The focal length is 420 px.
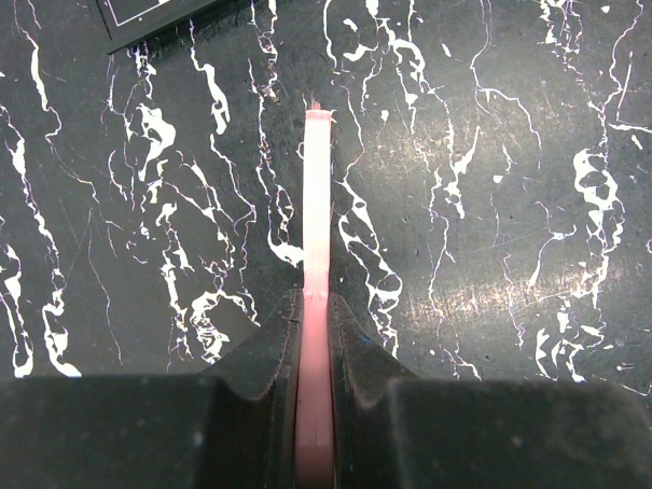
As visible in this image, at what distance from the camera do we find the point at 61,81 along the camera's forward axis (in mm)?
333

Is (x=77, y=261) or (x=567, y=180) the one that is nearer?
(x=567, y=180)

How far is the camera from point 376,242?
311 mm

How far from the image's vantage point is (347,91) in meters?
0.304

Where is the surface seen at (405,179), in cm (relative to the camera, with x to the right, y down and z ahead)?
(5.7, -4.7, 30.4)

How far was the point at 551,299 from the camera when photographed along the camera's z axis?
0.297m

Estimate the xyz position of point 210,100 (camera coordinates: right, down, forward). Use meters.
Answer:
(-0.087, -0.108, 0.318)

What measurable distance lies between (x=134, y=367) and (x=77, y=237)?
0.118 meters

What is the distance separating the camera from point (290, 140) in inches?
12.31

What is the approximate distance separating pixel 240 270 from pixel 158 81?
0.520 ft

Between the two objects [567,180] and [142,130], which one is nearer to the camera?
[567,180]

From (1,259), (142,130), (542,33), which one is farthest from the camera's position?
(1,259)

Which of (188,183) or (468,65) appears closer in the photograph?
(468,65)

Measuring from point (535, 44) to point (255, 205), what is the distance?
22.3 centimetres

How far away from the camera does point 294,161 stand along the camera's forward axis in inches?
12.35

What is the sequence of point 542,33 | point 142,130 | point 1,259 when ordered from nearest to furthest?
point 542,33
point 142,130
point 1,259

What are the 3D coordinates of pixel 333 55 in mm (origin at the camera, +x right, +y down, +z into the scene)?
(5, -135, 303)

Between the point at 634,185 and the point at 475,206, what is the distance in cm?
10.4

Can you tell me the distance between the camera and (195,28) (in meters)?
0.315

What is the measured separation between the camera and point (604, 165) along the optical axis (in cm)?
28.5

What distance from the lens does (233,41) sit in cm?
31.2

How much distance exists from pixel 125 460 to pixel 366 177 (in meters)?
0.289

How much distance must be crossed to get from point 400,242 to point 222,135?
6.13 inches
